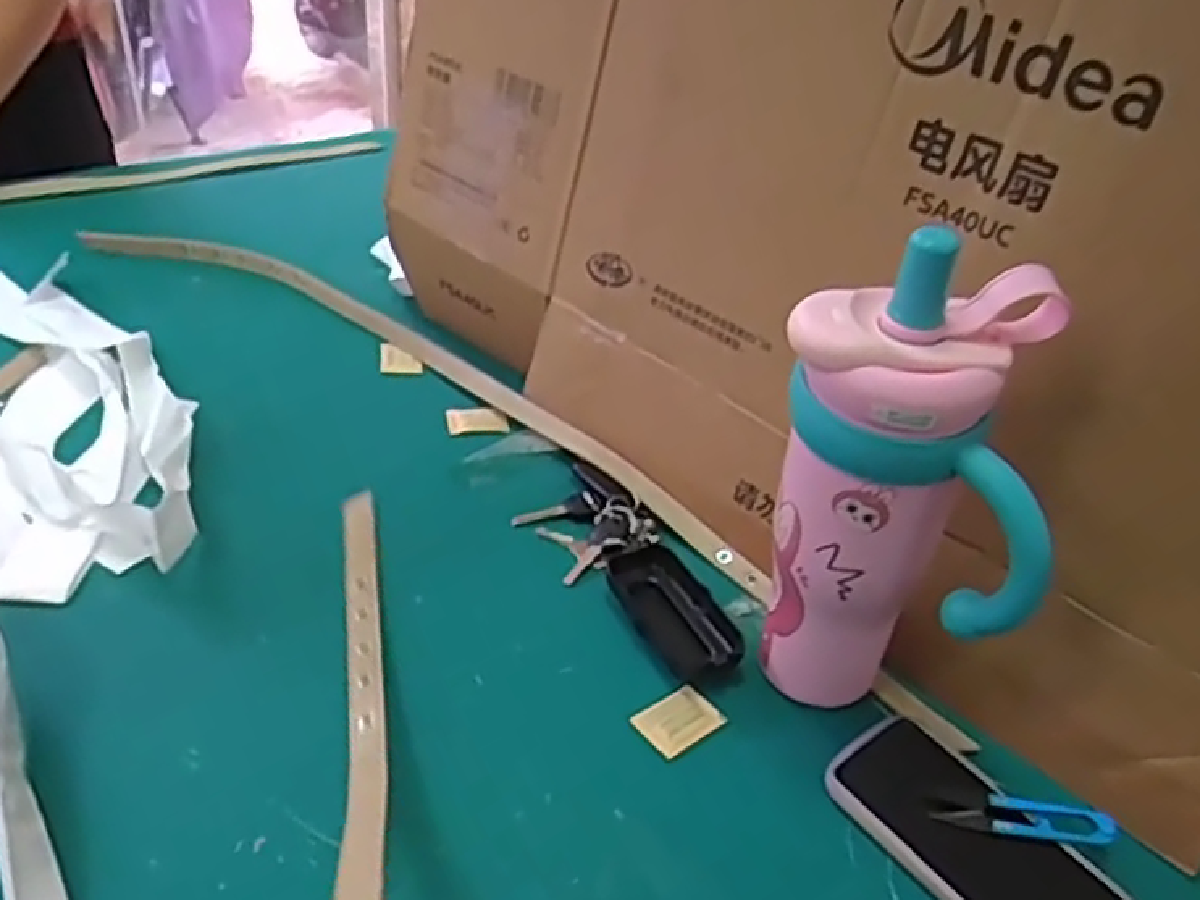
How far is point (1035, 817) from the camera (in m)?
0.56
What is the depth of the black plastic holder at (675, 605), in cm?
66.1
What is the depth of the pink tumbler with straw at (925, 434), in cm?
55.0
